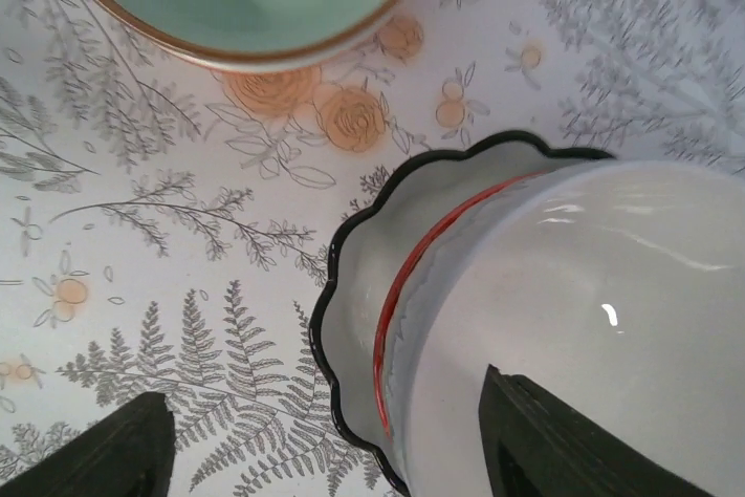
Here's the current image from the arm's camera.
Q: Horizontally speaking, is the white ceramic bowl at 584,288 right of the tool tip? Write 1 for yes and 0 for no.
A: 1
